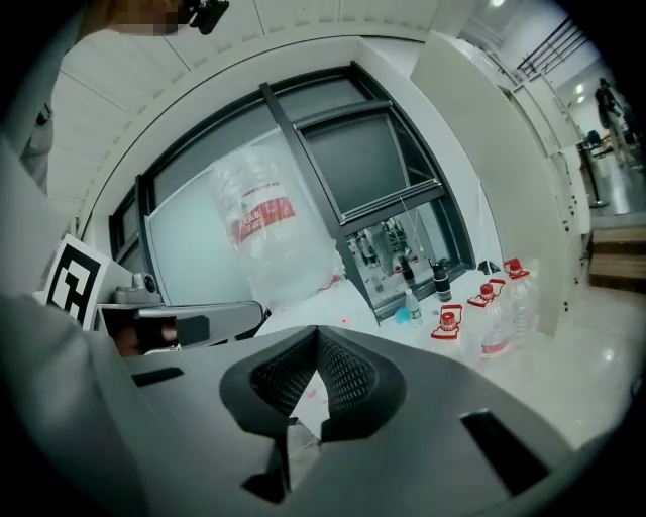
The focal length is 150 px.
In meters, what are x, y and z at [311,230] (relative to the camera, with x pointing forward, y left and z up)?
(0.379, 0.025, 0.062)

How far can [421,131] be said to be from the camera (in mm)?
841

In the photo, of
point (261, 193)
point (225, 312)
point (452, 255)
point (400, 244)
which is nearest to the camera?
point (225, 312)

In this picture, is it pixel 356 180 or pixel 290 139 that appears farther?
pixel 356 180

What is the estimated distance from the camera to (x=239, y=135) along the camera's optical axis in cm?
107.8

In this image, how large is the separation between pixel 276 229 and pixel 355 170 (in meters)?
1.042

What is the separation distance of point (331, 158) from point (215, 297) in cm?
141.7

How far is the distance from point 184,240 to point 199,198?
38.3cm

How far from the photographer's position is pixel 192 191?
102.9cm

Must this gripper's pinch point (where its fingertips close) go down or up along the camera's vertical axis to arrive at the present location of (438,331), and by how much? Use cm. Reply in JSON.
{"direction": "down", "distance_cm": 27.5}

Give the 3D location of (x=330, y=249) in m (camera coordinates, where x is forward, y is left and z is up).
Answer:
(0.427, -0.025, 0.015)

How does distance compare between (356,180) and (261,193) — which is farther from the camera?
(356,180)

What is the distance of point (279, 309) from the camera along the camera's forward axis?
0.383 meters

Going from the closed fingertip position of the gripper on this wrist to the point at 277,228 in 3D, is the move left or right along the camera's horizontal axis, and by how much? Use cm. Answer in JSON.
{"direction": "left", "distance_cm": 9.5}

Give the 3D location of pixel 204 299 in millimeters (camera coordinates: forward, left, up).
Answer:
(1055, 964, -364)

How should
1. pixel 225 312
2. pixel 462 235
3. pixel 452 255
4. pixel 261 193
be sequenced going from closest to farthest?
pixel 225 312, pixel 261 193, pixel 462 235, pixel 452 255

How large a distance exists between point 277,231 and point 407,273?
4.057ft

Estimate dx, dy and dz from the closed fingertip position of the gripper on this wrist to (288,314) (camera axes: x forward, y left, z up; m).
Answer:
(0.258, 0.077, -0.096)

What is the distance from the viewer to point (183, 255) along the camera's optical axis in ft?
3.438

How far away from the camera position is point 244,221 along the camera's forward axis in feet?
1.114

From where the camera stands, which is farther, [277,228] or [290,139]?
[290,139]

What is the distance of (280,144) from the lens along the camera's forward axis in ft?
3.277

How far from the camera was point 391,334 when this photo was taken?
796mm

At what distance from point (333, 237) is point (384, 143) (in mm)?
960

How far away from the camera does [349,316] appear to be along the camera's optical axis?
30.0cm

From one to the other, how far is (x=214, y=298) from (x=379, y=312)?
49.65 inches

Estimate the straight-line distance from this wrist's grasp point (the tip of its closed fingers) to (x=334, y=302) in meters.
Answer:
0.251
